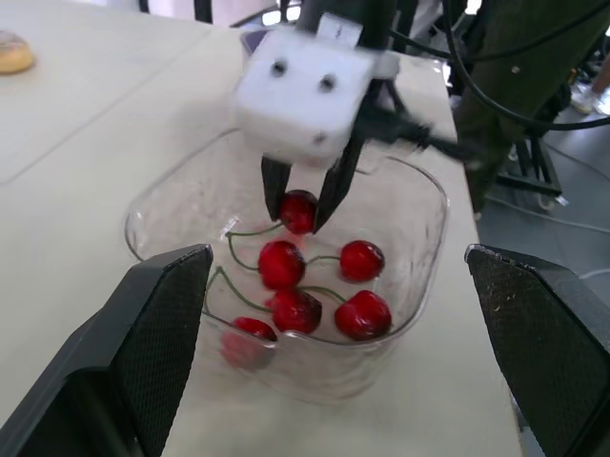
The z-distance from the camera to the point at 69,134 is 14.2 inches.
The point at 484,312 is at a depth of 3.7 inches.
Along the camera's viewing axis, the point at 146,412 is 2.5 inches out.
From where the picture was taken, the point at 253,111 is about 5.0 inches away.
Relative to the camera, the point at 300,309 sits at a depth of 8.3 inches.
